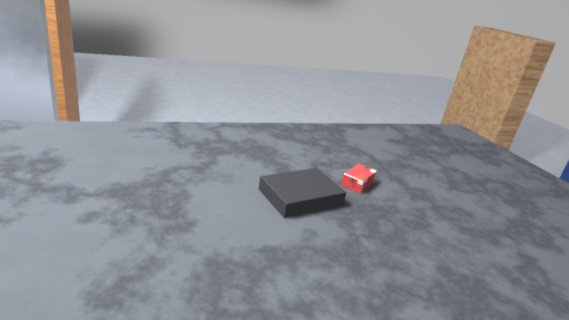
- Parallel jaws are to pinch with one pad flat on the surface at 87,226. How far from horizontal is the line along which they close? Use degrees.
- Approximately 90°.
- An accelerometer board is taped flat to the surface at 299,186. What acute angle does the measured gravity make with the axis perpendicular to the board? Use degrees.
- Approximately 0°.
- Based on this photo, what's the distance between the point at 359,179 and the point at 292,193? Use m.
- Approximately 0.148 meters.
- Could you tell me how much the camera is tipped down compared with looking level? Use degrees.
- Approximately 26°.
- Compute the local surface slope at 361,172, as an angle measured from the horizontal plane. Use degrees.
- Approximately 0°.
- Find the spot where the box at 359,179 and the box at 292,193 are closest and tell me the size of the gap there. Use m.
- Approximately 0.040 meters.
